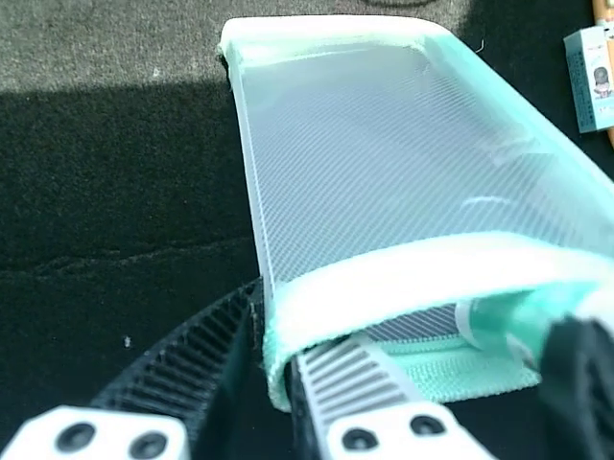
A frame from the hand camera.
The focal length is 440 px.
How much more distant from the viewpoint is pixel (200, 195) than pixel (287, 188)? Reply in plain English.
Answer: Roughly 6.7 cm farther from the camera.
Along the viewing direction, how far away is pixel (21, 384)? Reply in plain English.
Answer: Approximately 26.6 cm.
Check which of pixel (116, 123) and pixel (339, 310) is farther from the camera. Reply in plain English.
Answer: The farther one is pixel (116, 123).
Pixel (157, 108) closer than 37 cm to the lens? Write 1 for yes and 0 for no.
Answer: 1
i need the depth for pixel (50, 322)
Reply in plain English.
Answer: About 26.2 cm from the camera.
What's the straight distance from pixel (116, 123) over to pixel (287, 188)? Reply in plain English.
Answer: It's about 12.3 cm.
